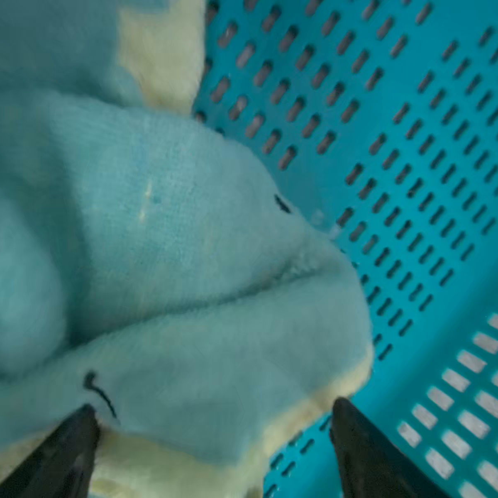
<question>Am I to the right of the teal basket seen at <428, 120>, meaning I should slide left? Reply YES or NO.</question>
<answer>NO</answer>
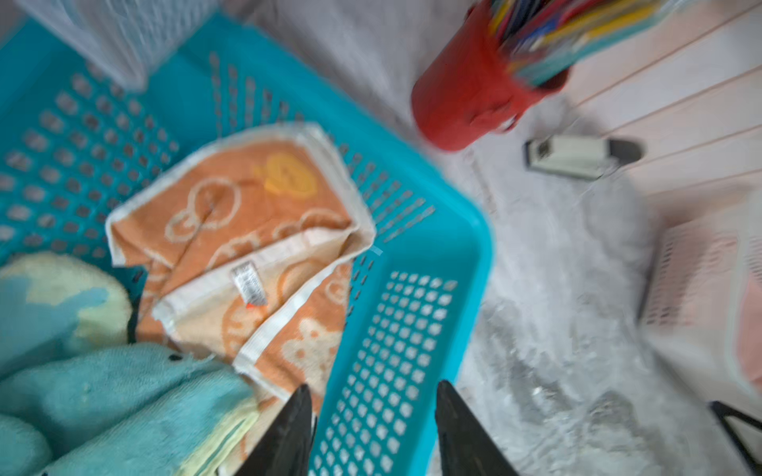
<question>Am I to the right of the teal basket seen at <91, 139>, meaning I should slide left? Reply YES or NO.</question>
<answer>YES</answer>
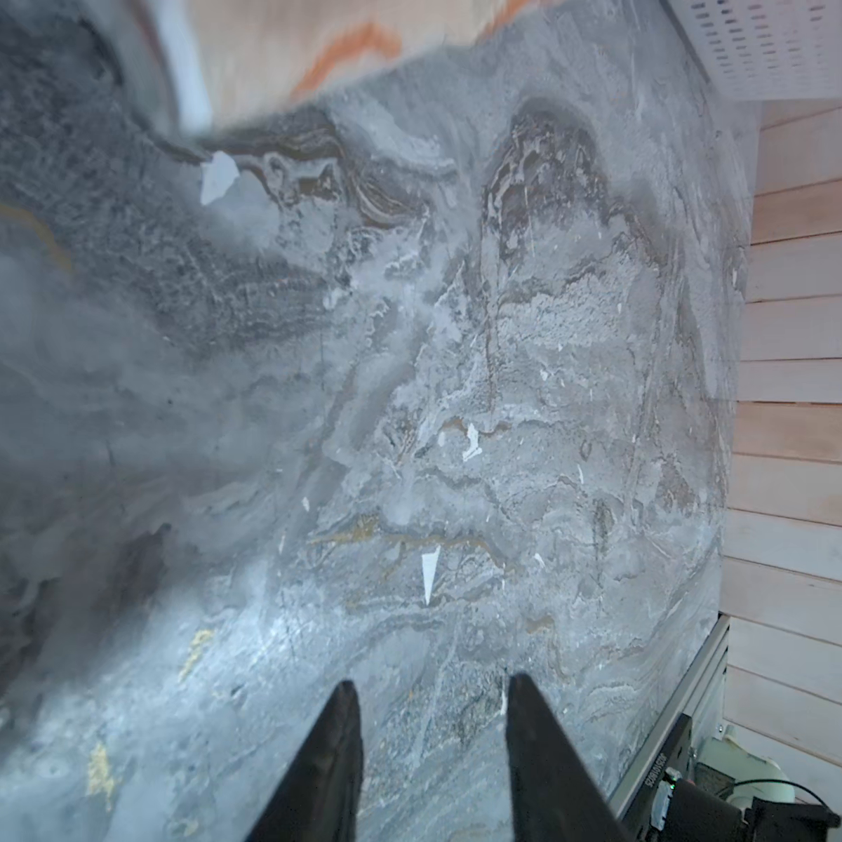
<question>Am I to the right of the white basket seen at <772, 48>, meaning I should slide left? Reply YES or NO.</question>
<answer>NO</answer>
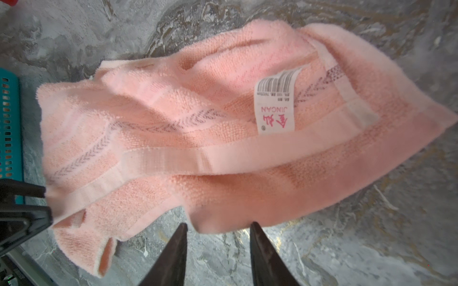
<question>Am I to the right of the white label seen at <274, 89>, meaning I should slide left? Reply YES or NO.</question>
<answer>NO</answer>
